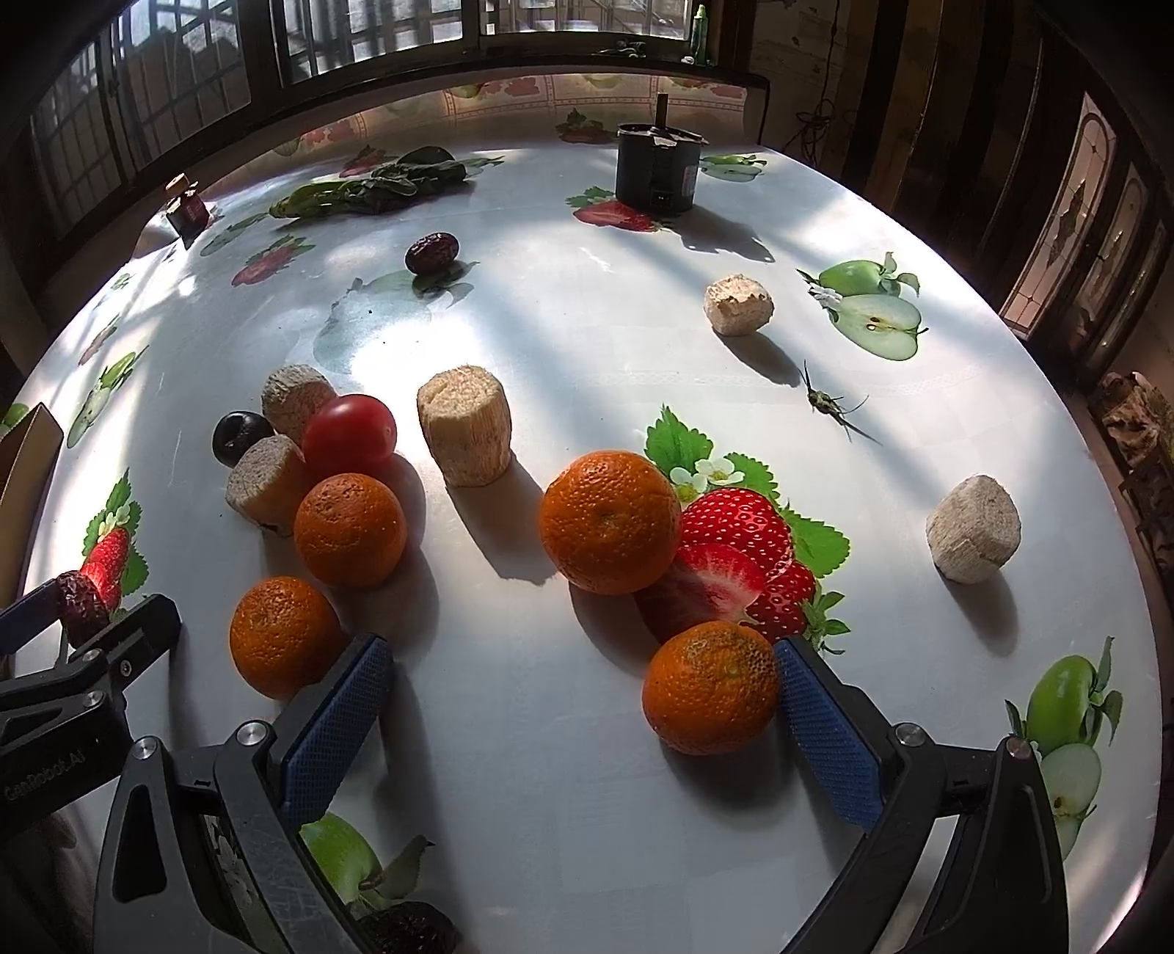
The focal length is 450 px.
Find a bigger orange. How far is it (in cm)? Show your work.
Pixel: (610, 522)
Endpoints: (562, 471), (661, 576)
Apparent size = √((661 - 562)² + (576 - 471)²) = 144 px
Physical size ≈ 3.5 cm
Depth = focal length · physical size / apparent size = 450 · 3.5 / 144 = 10.9 cm
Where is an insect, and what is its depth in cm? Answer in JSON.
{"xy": [830, 402], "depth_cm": 16.3}
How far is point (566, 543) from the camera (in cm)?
10.6
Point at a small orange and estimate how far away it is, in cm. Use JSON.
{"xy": [710, 687], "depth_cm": 8.4}
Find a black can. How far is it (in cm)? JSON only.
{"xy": [655, 167], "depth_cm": 23.5}
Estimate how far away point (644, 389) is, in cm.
16.4
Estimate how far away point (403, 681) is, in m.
0.108
